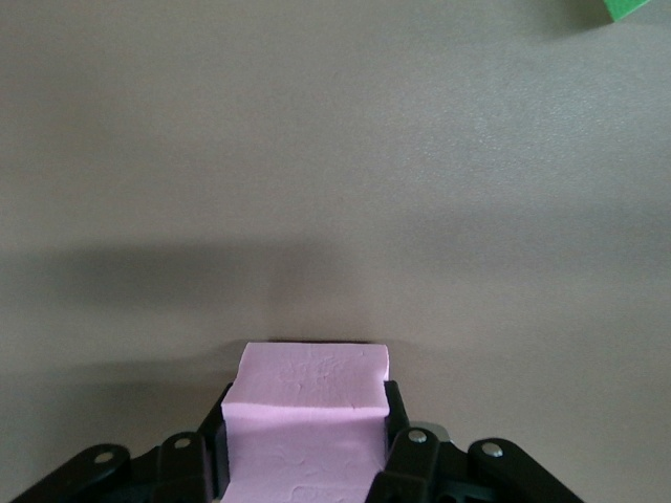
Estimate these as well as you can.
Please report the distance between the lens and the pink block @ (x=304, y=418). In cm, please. 11.9 cm
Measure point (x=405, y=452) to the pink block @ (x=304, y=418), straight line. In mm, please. 30 mm
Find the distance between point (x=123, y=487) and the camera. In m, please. 0.102 m
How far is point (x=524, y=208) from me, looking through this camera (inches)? 7.3 in
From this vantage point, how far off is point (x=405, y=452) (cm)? 10.7 cm
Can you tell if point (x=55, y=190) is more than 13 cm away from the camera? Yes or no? Yes
